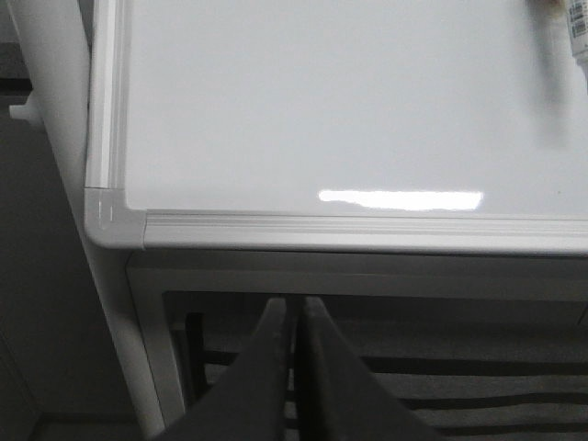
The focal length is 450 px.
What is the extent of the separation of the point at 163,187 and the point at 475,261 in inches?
6.73

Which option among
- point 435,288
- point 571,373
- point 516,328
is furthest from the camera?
point 571,373

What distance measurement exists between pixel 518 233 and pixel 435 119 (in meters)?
0.07

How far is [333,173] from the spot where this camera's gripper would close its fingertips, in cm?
13.4

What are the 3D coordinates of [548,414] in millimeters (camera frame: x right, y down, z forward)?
(212, 178, 381)

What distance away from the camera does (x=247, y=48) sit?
239 mm

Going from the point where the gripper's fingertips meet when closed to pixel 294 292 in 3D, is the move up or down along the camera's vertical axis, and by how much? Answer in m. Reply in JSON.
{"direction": "down", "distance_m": 0.024}

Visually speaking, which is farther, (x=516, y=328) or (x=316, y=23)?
(x=516, y=328)

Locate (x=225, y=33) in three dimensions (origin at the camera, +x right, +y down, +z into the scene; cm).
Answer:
(-3.6, -8.8, 23.9)

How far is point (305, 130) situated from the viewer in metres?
0.24

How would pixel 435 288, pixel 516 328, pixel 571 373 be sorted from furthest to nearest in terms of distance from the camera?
pixel 571 373
pixel 516 328
pixel 435 288

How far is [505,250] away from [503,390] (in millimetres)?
186

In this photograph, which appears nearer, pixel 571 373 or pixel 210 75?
pixel 210 75

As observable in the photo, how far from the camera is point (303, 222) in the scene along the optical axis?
240 millimetres

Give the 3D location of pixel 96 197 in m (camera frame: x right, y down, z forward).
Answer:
(-0.104, -0.003, 0.240)

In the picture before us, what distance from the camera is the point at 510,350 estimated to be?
0.33m

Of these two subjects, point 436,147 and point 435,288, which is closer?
point 436,147

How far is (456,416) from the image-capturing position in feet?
1.26

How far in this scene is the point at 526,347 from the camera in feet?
1.09

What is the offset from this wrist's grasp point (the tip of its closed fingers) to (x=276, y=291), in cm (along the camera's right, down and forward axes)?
(-1.1, 2.3, 16.9)

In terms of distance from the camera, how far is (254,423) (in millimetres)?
64

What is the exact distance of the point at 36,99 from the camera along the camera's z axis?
0.741ft

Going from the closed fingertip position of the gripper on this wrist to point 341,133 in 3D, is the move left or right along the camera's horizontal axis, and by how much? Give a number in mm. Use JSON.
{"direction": "right", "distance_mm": 25}

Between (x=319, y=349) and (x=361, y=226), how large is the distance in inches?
6.13

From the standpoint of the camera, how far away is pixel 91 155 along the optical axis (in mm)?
239

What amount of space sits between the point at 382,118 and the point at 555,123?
0.288 ft
